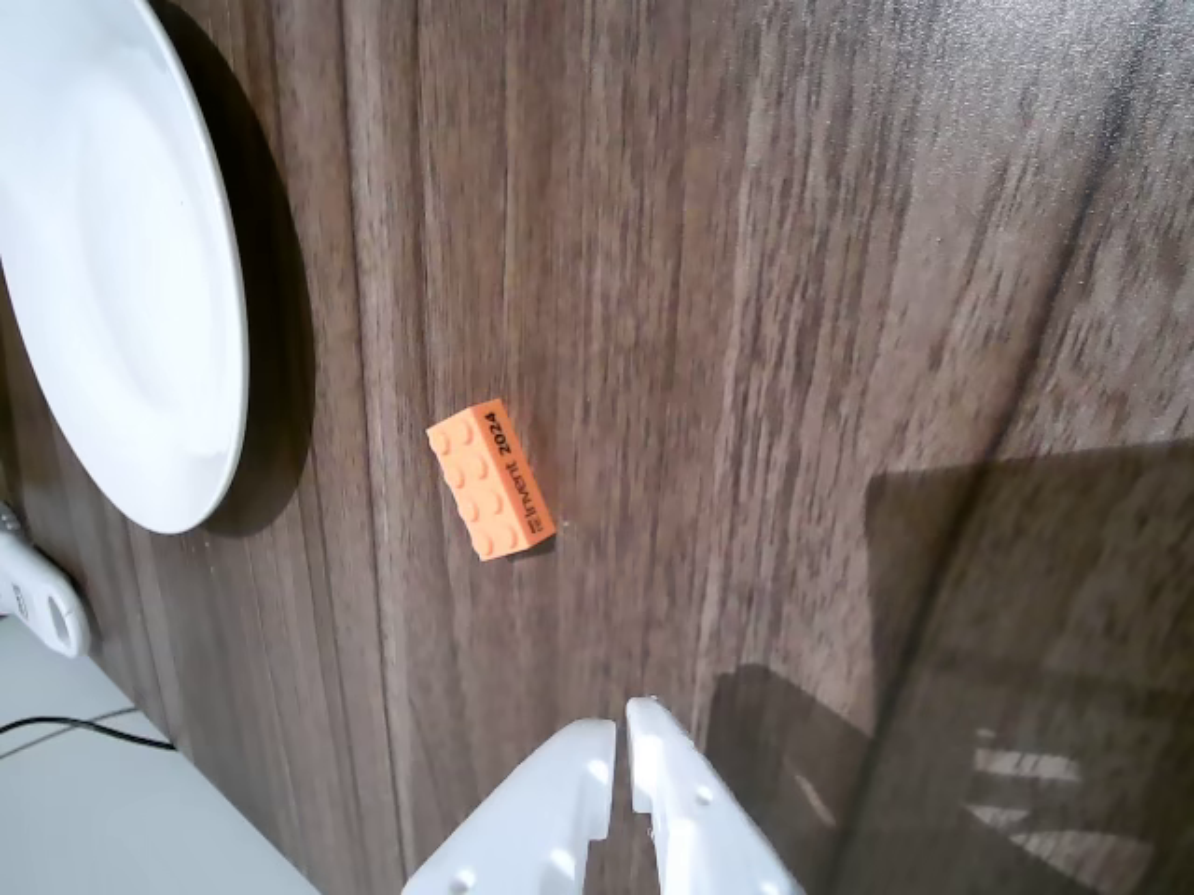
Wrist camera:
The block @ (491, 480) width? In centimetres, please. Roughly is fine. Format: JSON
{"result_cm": 2}
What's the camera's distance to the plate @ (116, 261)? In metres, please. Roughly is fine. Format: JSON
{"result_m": 0.25}
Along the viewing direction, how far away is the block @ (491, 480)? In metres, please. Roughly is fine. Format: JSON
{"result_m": 0.15}
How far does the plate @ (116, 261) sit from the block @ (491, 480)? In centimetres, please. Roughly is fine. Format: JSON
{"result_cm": 20}
